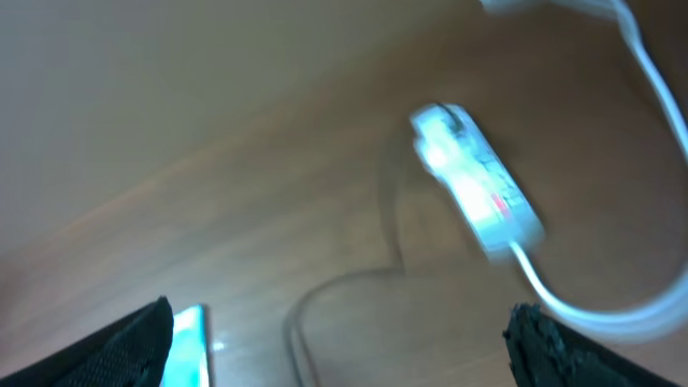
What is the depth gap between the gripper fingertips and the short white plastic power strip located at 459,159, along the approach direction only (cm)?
Moving straight along its axis, the tool tip reaches the level of the short white plastic power strip located at 459,159 after 31.1 cm.
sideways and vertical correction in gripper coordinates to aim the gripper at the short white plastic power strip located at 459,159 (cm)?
In gripper coordinates, pointing the fingers straight at the short white plastic power strip located at 459,159 calls for a shift of 13.5 cm right and 6.1 cm down.
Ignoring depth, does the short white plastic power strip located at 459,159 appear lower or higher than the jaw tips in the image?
The short white plastic power strip located at 459,159 is higher in the image.
